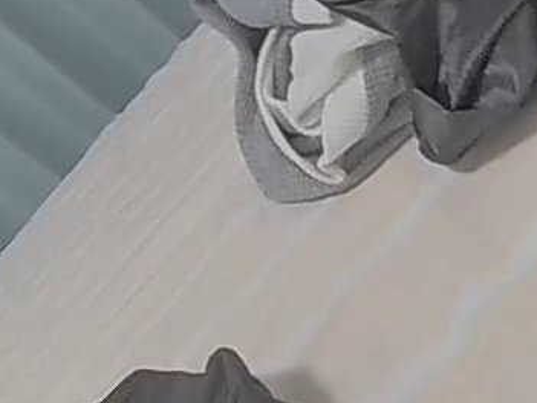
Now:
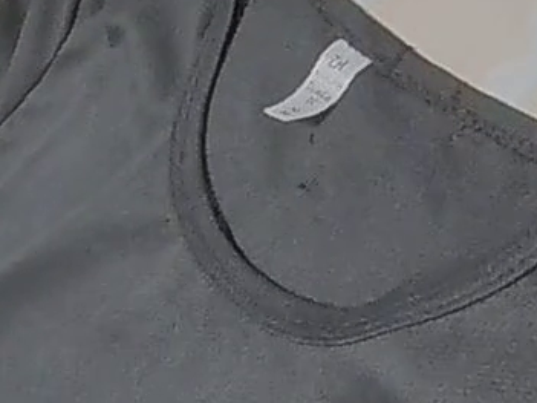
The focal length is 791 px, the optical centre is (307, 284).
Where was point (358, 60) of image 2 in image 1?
out of view
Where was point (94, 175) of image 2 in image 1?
out of view
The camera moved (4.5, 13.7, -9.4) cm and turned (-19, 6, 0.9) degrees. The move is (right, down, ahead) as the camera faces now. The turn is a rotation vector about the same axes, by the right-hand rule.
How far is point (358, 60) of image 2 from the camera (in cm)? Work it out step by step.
In image 1: out of view, so can't triangulate
Depth ~ 22.3 cm
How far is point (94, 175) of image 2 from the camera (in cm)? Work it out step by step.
In image 1: out of view, so can't triangulate
Depth ~ 30.3 cm
